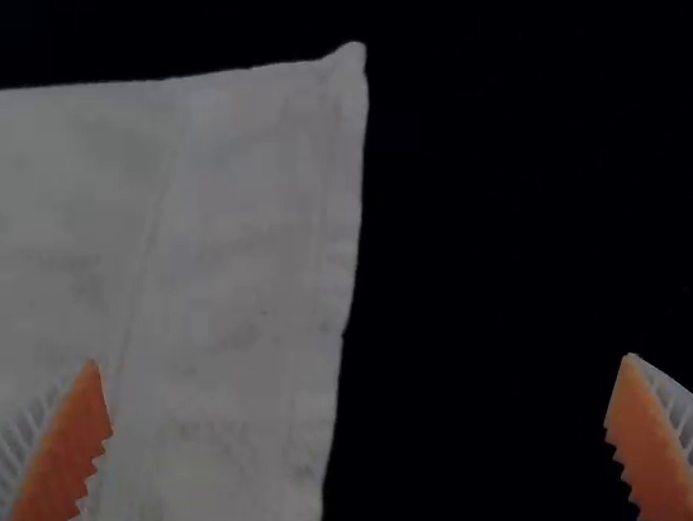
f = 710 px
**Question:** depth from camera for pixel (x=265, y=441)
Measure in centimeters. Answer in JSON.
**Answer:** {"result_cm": 22.7}

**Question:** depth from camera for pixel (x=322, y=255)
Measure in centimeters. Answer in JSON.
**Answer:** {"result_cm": 25.4}

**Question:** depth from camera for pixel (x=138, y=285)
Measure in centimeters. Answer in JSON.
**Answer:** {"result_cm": 26.4}

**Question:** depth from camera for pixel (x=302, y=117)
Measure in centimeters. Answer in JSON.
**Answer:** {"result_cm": 28.3}

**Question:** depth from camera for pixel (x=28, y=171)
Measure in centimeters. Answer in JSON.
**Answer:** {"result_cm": 30.5}

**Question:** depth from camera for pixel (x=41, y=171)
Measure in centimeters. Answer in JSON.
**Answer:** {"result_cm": 30.2}

